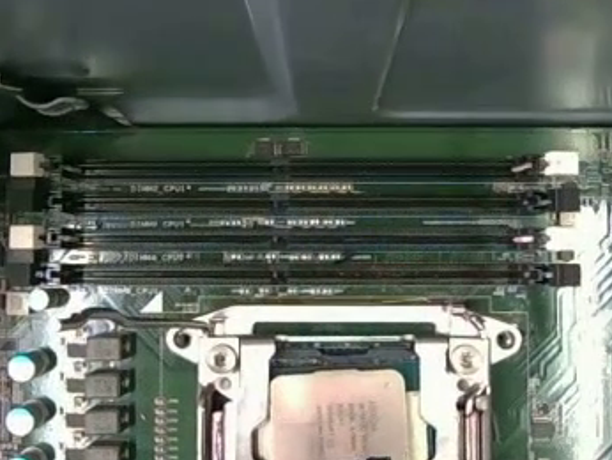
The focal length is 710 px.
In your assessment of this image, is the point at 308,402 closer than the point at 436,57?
No

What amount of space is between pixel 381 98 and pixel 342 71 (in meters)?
0.025

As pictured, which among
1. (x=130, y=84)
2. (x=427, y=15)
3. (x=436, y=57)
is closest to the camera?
(x=427, y=15)

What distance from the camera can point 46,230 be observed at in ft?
0.647

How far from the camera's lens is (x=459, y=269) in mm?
204

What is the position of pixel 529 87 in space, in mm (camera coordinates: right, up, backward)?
(55, 35, -170)

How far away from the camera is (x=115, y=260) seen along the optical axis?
0.208 meters

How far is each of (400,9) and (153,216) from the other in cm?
11.3

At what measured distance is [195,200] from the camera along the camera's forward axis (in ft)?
0.683

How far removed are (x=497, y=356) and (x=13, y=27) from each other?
15.2 cm

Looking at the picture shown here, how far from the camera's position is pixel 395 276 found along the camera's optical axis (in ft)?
0.673

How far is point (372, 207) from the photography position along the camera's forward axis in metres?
0.206

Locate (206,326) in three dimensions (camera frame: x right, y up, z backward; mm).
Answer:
(-29, -28, -203)

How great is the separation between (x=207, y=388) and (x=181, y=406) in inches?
0.45

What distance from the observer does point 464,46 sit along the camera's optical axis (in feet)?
0.457

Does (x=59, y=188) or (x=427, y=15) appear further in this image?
(x=59, y=188)

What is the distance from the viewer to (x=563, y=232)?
0.620 feet
